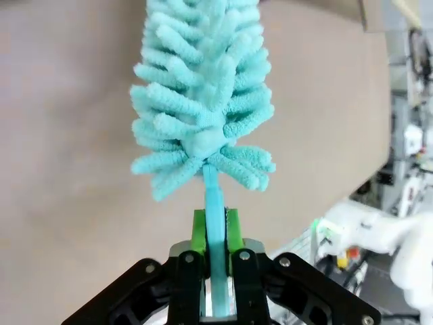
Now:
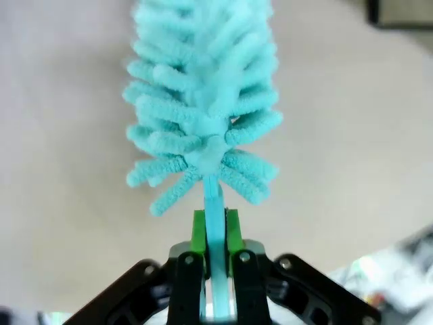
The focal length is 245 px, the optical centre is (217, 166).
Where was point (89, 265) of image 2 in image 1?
[68, 292]
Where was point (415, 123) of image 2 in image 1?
[323, 74]
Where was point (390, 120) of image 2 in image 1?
[296, 78]
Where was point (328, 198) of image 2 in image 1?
hidden
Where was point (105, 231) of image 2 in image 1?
[70, 254]
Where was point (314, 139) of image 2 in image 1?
hidden
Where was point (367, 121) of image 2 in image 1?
[272, 86]
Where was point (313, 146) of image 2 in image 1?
hidden
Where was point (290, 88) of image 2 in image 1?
hidden
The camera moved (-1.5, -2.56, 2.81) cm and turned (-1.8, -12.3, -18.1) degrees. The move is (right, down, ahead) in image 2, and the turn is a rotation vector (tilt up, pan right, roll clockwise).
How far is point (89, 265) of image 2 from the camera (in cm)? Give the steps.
Match in image 1: (68, 292)
Lens distortion: too large to triangulate
Depth: about 23.6 cm
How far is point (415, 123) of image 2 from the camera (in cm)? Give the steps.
Match in image 1: (323, 74)
Lens distortion: too large to triangulate
Depth: about 31.0 cm
